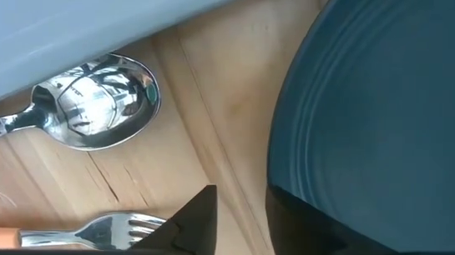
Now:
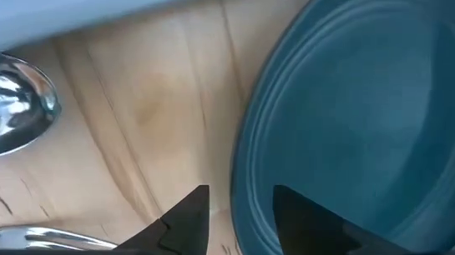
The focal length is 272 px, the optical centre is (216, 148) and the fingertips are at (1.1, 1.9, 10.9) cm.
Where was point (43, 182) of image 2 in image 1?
[144, 172]
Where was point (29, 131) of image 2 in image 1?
[136, 122]
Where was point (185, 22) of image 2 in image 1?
[275, 9]
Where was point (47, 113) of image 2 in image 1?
[151, 103]
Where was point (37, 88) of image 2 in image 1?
[142, 81]
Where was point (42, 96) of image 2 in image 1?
[147, 88]
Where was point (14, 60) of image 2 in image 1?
[123, 58]
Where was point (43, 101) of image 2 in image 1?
[148, 92]
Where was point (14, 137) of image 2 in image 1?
[124, 128]
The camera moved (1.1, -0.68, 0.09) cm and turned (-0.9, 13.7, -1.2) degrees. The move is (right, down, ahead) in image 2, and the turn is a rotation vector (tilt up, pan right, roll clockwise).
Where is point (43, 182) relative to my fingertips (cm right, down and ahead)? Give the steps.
Same point in image 1: (144, 172)
Lens distortion: small
Corrected for the turn = (144, 172) rotated by (0.9, -13.7, 1.2) degrees = (68, 167)
Disparity in x = 68 − 43 = 25 px
Pixels from centre = 68 − 216 = -148 px
Depth = (focal length × move right − pixels from centre × move ahead) / disparity = (272 × 1.1 − (-148) × 0.09) / 25 = (299.2 − (-13.32)) / 25 = 312.52 / 25 = 12.5 cm
Right of the camera ≈ -8.1 cm
Down from the camera ≈ 1.6 cm
Offset = (right, down, depth) − fingertips = (-8.1, 1.6, 12.5) − (1.1, 1.9, 10.9) = (-9.2, -0.3, 1.6) cm
Between the fingers? no
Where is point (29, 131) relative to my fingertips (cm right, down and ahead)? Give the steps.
Same point in image 1: (136, 122)
Lens distortion: small
Corrected for the turn = (136, 122) rotated by (0.9, -13.7, 1.2) degrees = (59, 112)
Disparity in x = 59 − 29 = 30 px
Pixels from centre = 59 − 216 = -157 px
Depth = (focal length × move right − pixels from centre × move ahead) / disparity = (272 × 1.1 − (-157) × 0.09) / 30 = (299.2 − (-14.13)) / 30 = 313.33 / 30 = 10.4 cm
Right of the camera ≈ -7.3 cm
Down from the camera ≈ -0.7 cm
Offset = (right, down, depth) − fingertips = (-7.3, -0.7, 10.4) − (1.1, 1.9, 10.9) = (-8.4, -2.6, -0.5) cm
Between the fingers? no
